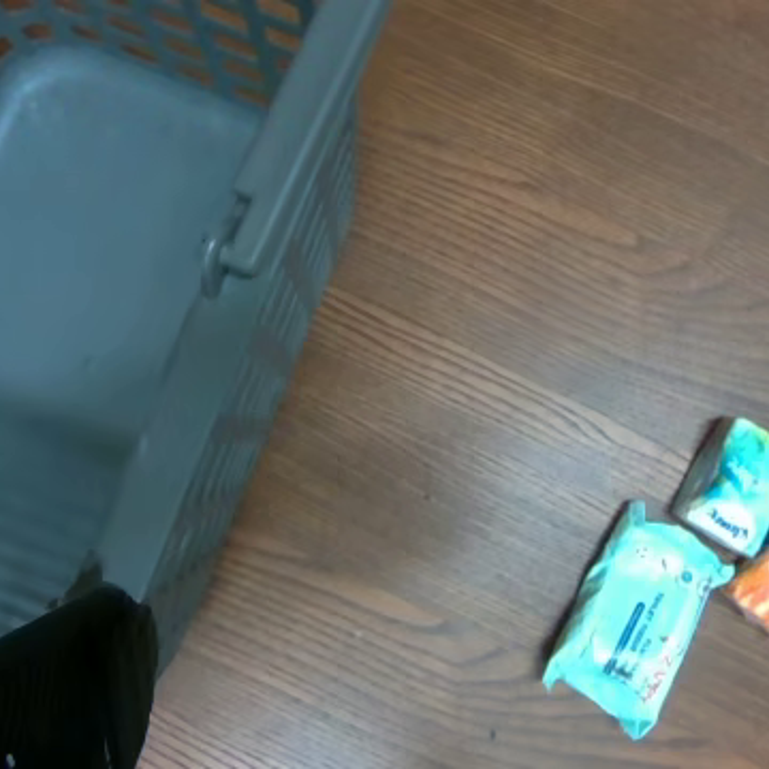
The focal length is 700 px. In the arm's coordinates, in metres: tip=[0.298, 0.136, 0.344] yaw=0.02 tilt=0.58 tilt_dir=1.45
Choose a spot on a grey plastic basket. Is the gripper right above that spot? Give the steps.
Grey plastic basket: pixel (73, 159)
Going straight down, the gripper lands at: (426, 505)
Gap right in the image: about -0.222 m
Gap up in the image: about 0.211 m
Image right, in the arm's axes = (cos(yaw), sin(yaw)) = (cos(0.02), sin(0.02)) = (1.000, 0.020)
Image up, in the arm's axes = (-sin(yaw), cos(yaw)) = (-0.020, 1.000)
Move = gap right * image right + gap up * image up = -0.222 * (1.000, 0.020) + 0.211 * (-0.020, 1.000) = (-0.226, 0.207) m
New position = tip + move = (0.298, 0.136) + (-0.226, 0.207) = (0.072, 0.343) m
Length of the move = sqrt((-0.226)^2 + 0.207^2) = 0.306 m
Lined up (within 0.02 m)? 0.306 >= 0.02, so no
